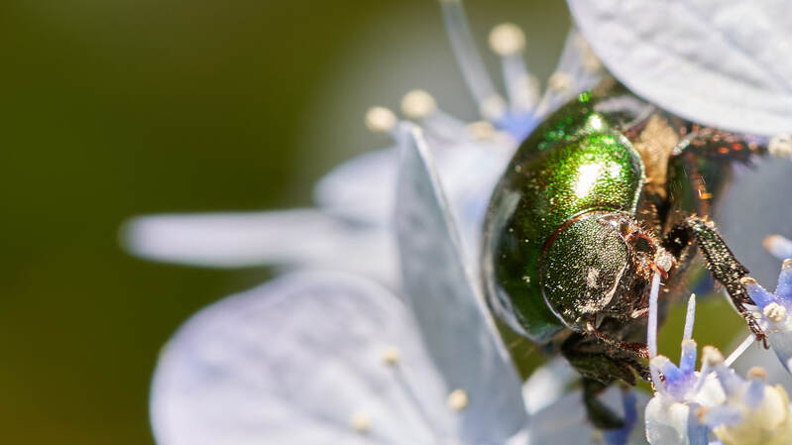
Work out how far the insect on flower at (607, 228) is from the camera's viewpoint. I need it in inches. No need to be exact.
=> 2 inches
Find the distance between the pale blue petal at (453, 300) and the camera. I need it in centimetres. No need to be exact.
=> 6 centimetres
